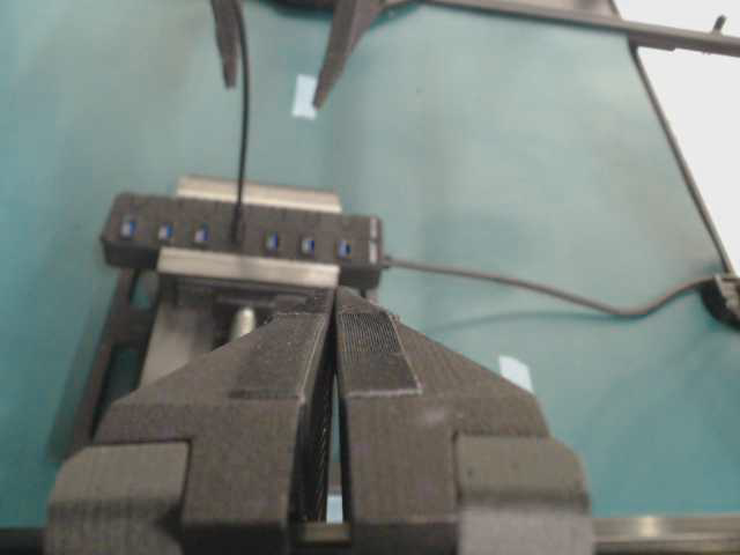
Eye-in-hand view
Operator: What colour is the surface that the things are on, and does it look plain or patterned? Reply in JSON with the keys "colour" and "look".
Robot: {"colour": "teal", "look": "plain"}
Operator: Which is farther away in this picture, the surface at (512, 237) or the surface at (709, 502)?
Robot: surface at (512, 237)
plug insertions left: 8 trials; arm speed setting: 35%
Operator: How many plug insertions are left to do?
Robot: 8 trials
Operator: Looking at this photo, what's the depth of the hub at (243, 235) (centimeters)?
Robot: 42.0
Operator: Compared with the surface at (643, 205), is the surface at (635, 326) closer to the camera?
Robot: Yes
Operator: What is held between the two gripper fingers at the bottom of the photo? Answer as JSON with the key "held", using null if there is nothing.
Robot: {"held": null}
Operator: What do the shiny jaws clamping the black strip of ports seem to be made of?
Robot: Silver-coloured metal
